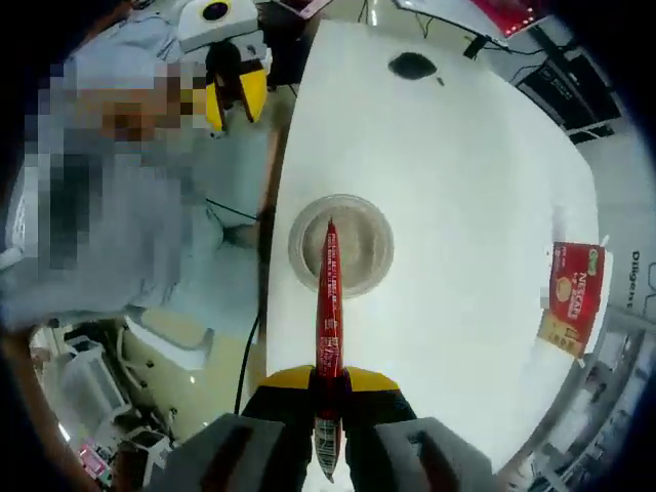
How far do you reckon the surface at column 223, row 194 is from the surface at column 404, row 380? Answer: approx 0.52 meters
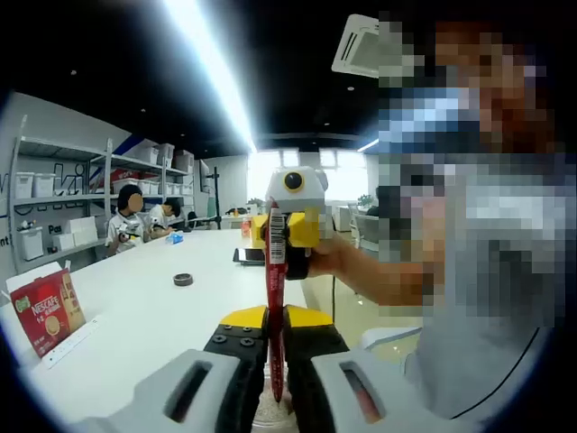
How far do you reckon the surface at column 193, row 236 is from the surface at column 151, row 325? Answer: approx 1.32 meters
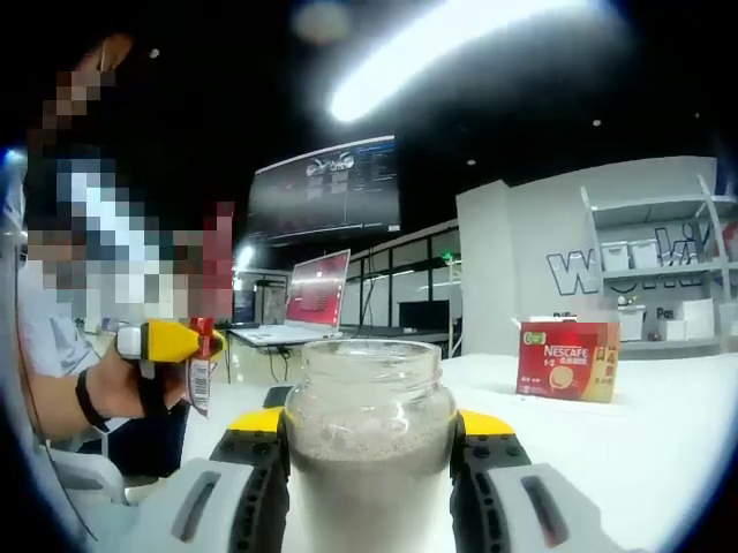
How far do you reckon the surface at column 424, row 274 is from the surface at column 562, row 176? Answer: approx 2.81 meters
